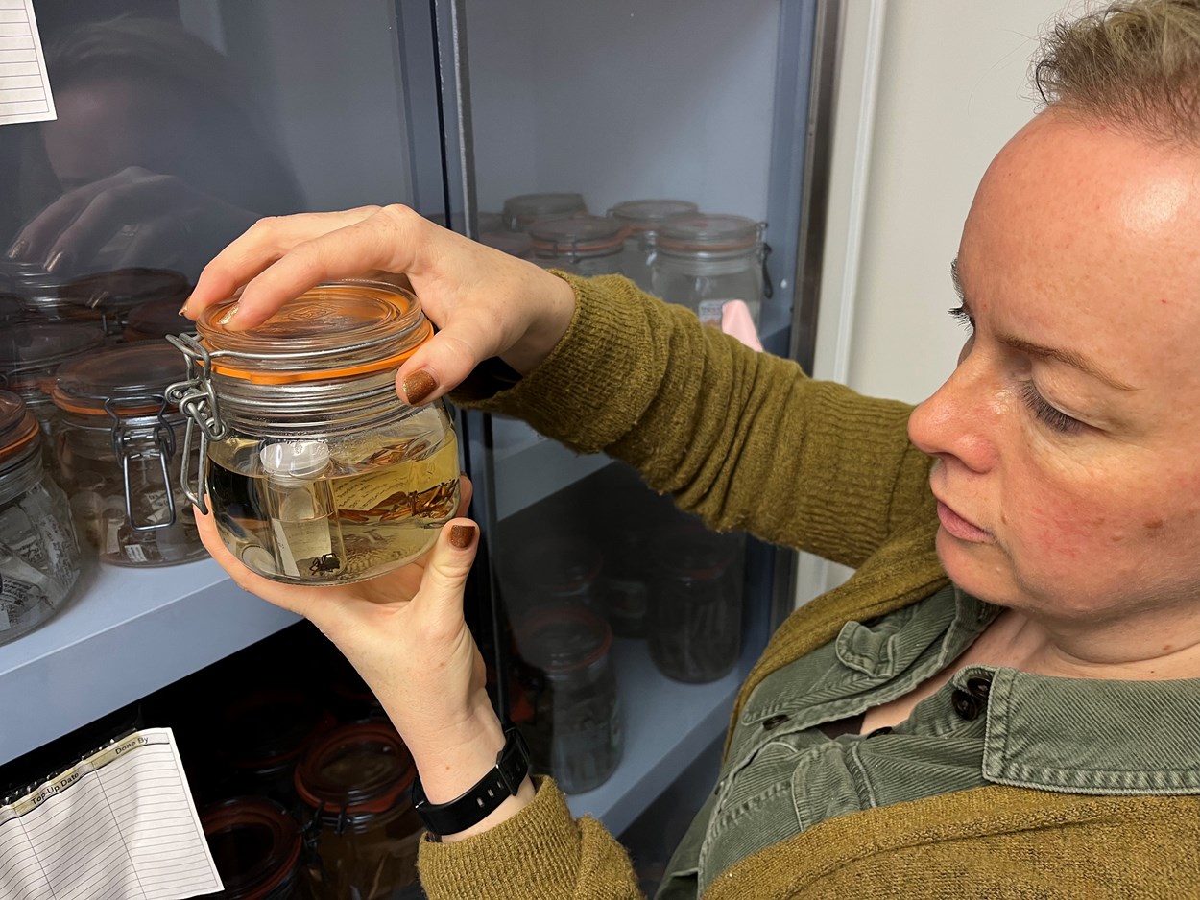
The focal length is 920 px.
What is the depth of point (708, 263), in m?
1.253
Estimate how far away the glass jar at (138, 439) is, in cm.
67.0
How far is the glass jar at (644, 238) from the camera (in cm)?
124.7
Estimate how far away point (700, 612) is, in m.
1.469
